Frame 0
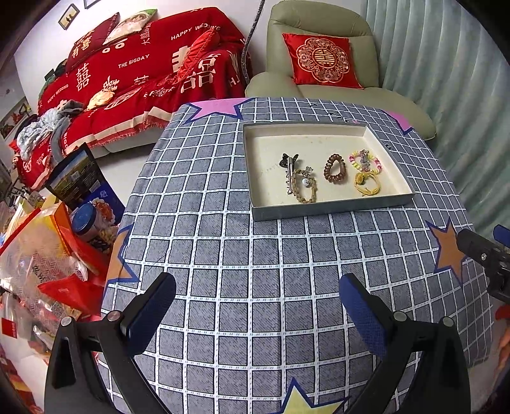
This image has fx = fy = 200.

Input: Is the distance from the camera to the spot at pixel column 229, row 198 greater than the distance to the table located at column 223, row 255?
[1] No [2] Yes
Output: 2
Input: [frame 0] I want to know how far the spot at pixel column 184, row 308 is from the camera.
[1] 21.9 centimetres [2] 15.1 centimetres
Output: 1
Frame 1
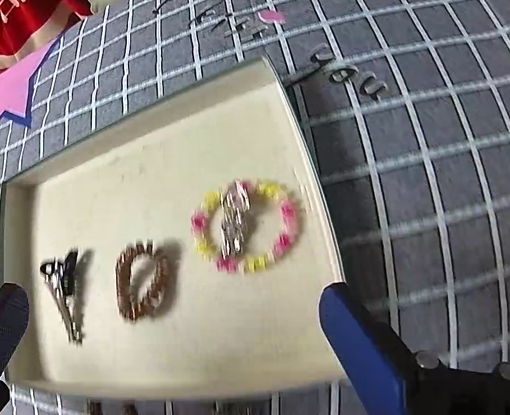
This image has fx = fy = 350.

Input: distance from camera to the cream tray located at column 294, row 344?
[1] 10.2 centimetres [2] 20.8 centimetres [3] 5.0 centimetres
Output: 2
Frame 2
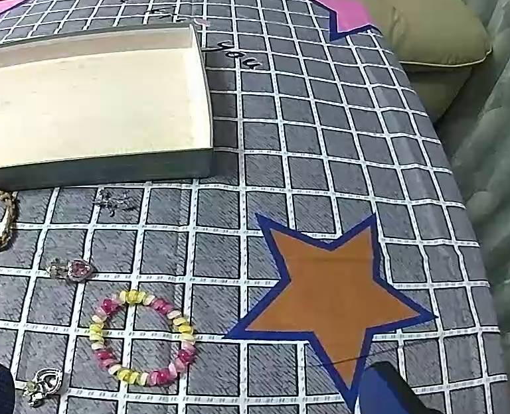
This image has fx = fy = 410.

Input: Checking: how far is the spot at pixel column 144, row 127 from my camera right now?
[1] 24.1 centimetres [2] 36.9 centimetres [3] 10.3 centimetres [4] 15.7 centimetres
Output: 2
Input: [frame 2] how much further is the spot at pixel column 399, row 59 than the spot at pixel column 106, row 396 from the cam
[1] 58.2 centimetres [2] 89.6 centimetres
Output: 1
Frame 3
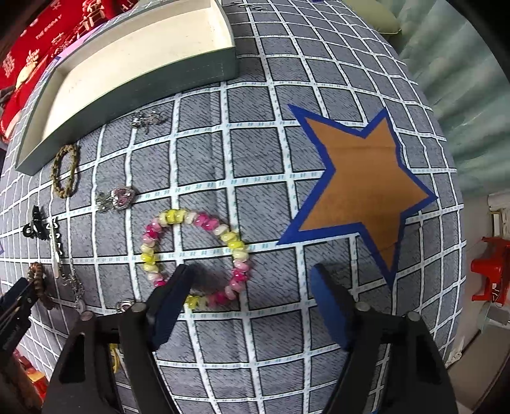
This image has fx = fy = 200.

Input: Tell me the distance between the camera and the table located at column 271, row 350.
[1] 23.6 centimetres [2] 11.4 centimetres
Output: 2
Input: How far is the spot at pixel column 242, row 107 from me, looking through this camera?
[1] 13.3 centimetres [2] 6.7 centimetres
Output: 1
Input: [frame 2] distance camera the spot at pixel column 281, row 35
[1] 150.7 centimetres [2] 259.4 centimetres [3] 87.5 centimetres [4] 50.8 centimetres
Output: 4
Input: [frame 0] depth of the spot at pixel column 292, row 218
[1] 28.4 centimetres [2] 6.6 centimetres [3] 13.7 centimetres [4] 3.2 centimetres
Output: 1
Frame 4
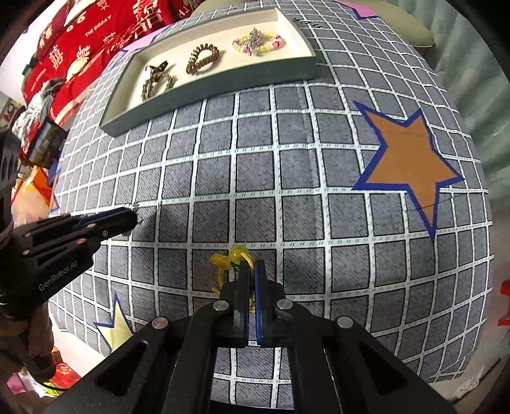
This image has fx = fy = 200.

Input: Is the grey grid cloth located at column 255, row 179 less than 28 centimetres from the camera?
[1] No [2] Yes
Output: 2
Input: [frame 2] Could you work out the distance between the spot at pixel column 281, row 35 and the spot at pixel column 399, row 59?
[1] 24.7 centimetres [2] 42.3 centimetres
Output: 2
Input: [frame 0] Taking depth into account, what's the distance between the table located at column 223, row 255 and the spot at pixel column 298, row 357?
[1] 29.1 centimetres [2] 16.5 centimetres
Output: 2
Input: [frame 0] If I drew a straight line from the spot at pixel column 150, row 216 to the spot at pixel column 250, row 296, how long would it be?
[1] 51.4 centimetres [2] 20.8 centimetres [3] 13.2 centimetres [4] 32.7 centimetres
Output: 2
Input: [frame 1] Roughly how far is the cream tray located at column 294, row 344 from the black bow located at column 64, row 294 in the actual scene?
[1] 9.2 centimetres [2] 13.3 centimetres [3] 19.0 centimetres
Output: 3
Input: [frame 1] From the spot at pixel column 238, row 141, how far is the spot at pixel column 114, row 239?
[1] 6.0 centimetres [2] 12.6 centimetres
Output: 2
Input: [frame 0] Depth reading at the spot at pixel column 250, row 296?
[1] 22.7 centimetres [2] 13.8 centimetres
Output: 1
